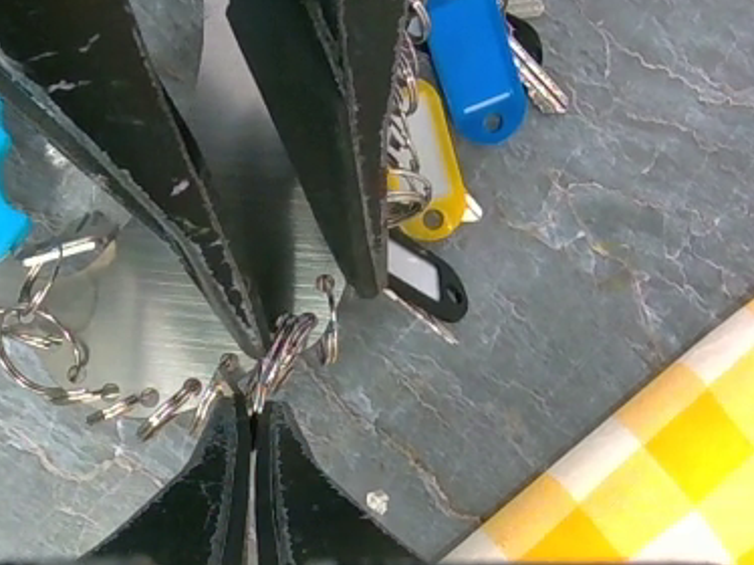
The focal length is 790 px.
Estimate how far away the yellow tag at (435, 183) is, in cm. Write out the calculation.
Actual span ≈ 3.9 cm
Endpoints: (430, 242), (442, 103)
Span in pixels = √((442 − 430)² + (242 − 103)²) = 140 px
Depth = focal length × actual span / span in pixels = 790 × 3.9 / 140 = 22.0 cm
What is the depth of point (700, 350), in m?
0.236
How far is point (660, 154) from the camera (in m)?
0.239
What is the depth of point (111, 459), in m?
0.231
